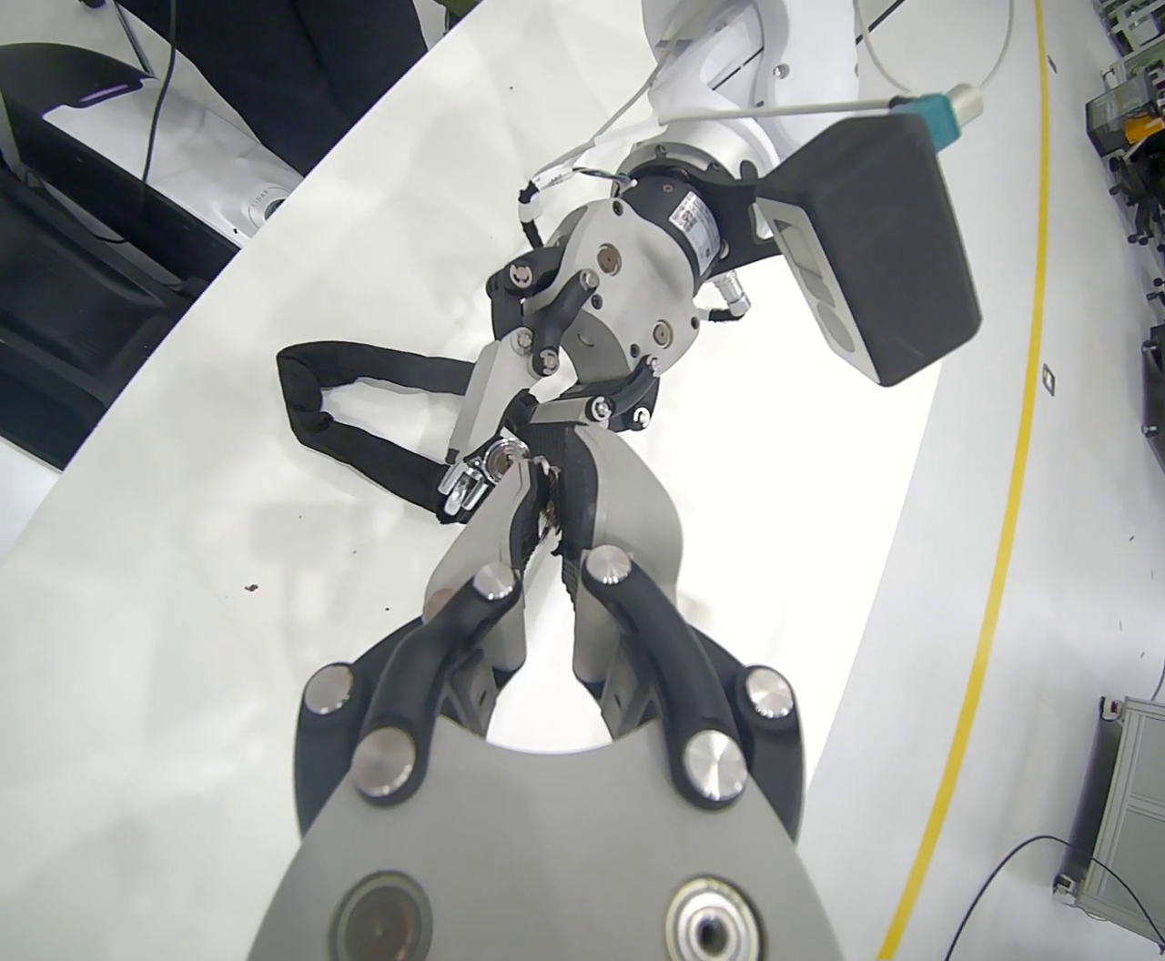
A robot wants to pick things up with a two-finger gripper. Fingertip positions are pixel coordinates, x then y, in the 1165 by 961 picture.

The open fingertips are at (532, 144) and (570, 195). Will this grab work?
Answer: No

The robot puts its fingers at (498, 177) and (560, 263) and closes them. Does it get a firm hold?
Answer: Yes

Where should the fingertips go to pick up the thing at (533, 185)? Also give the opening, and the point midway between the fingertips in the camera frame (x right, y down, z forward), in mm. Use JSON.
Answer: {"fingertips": [[521, 180], [558, 234]], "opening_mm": 33, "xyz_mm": [-14, -131, 221]}

